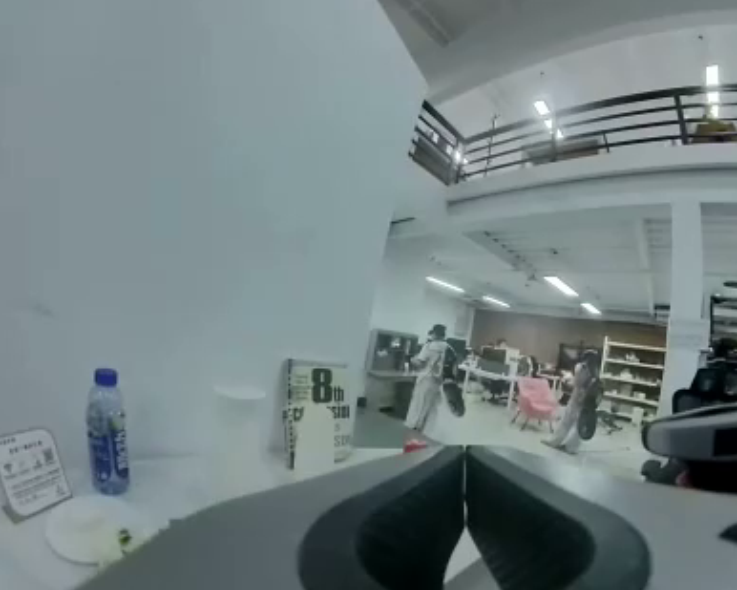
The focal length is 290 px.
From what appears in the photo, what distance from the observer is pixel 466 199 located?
3085mm

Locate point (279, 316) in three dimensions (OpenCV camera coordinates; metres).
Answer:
(-0.223, 0.051, 0.741)

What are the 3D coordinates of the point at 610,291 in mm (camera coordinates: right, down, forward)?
(4063, -87, 3742)

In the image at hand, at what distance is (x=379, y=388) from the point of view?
384.0cm

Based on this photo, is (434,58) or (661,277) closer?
(661,277)

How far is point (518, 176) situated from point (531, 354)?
3.474 meters

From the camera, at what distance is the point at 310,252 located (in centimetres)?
78.1

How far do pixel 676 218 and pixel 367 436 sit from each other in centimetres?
343.5

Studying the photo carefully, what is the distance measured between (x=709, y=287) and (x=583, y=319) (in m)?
2.433

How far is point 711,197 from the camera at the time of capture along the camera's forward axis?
98.8 cm

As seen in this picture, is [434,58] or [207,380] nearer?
[207,380]

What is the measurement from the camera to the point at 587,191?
188.4 centimetres

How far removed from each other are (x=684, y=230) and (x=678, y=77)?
2725 mm

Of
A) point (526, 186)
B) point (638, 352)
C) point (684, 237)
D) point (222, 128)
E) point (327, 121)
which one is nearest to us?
point (222, 128)

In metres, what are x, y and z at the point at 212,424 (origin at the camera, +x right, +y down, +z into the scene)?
(-0.377, 0.293, 0.644)

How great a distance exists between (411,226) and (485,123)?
6.944 feet

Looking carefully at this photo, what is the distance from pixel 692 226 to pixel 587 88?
2869 mm

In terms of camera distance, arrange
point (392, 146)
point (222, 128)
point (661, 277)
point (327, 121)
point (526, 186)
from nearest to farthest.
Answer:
point (222, 128), point (327, 121), point (392, 146), point (526, 186), point (661, 277)

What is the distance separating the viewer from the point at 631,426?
328.6 centimetres

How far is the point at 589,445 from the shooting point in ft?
9.658

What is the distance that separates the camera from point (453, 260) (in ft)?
14.339

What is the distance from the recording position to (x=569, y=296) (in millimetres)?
4085

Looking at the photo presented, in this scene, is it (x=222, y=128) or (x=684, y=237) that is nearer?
(x=222, y=128)
